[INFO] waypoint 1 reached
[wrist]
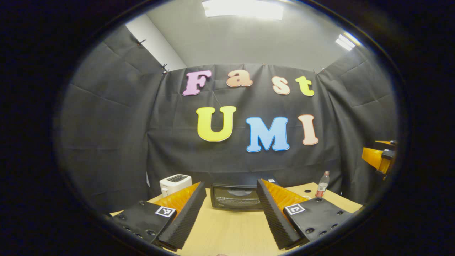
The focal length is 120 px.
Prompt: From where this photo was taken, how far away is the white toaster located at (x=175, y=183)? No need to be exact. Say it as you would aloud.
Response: Fifty-five centimetres

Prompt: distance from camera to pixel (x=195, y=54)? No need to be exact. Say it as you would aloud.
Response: Two hundred twenty-seven centimetres

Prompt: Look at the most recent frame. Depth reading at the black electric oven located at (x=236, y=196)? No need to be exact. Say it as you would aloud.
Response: Fifty-one centimetres

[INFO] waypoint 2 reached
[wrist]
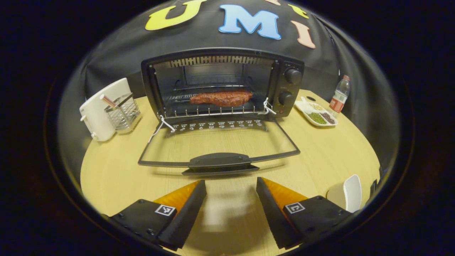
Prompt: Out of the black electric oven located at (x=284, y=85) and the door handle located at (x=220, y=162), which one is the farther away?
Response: The black electric oven

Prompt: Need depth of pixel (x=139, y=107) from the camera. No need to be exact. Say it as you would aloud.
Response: Thirty-nine centimetres

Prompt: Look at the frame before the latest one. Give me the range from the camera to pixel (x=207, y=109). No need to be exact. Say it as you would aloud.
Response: One hundred two centimetres

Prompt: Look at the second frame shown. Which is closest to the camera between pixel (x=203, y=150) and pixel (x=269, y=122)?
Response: Pixel (x=203, y=150)

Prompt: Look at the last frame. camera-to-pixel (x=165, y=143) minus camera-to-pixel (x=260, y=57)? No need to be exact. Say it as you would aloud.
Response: Six centimetres

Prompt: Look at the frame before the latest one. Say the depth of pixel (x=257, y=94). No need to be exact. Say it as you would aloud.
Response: One hundred four centimetres

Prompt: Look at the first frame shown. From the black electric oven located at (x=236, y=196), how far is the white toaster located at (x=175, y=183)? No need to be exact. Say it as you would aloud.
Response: Thirty-six centimetres

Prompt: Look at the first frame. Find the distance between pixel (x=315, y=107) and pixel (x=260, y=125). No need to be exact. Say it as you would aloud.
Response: Seventy-one centimetres

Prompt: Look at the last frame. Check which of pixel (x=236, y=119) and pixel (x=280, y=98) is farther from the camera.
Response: Pixel (x=236, y=119)

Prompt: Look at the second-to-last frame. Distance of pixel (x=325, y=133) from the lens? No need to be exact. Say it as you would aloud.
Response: Eighty-four centimetres

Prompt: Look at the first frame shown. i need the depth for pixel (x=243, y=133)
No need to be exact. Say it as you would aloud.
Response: Ninety-four centimetres

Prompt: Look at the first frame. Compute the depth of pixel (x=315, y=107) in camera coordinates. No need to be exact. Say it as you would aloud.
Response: Ninety-four centimetres

